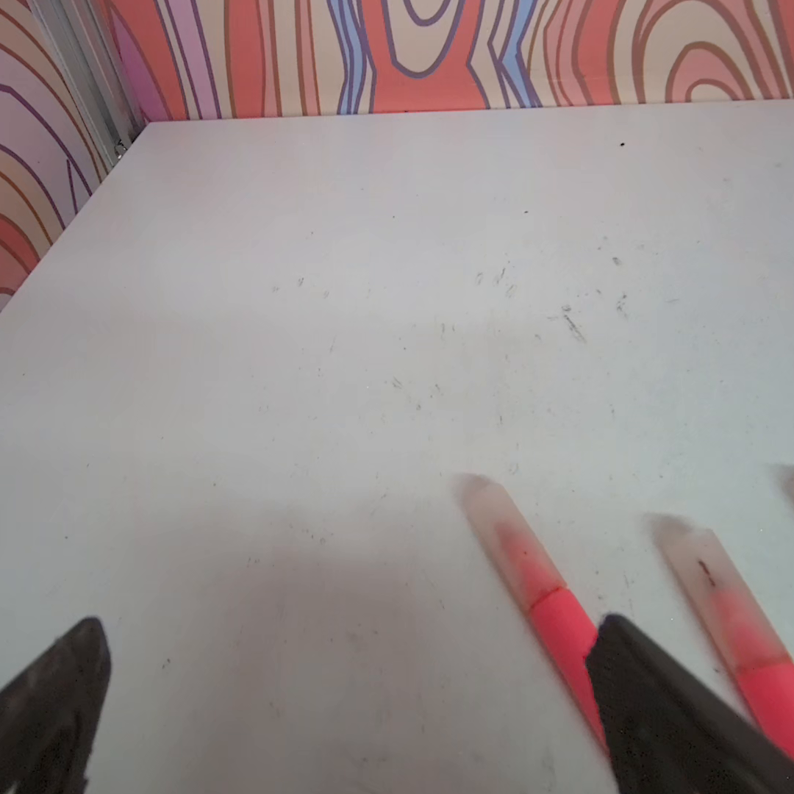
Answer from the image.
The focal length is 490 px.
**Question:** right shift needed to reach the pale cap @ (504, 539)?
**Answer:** yes

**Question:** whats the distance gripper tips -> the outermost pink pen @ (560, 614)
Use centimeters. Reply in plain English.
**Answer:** Measured from the fingertips, the outermost pink pen @ (560, 614) is 8.4 cm away.

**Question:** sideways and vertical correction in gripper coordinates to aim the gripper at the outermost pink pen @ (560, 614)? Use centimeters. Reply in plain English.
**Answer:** Aligning the claw with the outermost pink pen @ (560, 614) in the gripper's own frame takes 6.3 cm right and 3.9 cm down.

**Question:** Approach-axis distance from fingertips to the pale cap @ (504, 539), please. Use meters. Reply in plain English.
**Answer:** Counting only the direction the gripper points, the pale cap @ (504, 539) is ahead of the jaw tips by 0.061 m.

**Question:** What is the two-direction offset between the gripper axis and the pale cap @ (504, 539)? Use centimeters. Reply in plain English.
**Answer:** Aligning the claw with the pale cap @ (504, 539) in gripper coordinates takes 5.3 cm right and 3.3 cm down.

